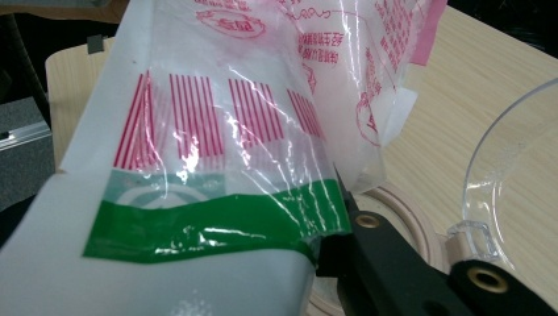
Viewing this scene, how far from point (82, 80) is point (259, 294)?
405 mm

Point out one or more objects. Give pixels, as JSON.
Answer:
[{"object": "crinkled plastic bag", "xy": [263, 132]}]

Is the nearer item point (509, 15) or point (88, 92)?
point (88, 92)

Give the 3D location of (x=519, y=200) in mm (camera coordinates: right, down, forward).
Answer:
(210, 38, 247)

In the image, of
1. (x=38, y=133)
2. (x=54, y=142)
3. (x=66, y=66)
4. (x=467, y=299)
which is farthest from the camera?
(x=38, y=133)

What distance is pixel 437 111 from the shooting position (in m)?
0.316

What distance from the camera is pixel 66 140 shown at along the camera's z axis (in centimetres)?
29.7

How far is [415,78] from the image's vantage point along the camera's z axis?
1.154ft

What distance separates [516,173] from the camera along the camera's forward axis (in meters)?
0.265

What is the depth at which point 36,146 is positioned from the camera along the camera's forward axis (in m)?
1.163

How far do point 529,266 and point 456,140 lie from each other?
126 mm

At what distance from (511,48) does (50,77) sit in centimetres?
61.4

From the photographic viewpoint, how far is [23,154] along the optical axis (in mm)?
1130

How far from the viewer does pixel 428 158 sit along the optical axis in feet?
0.905

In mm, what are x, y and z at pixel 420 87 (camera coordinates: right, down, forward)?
(170, -84, 341)

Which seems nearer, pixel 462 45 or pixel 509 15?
pixel 462 45

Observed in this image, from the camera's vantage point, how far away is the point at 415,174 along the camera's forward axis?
26.5 cm

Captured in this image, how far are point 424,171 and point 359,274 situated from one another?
0.771 feet
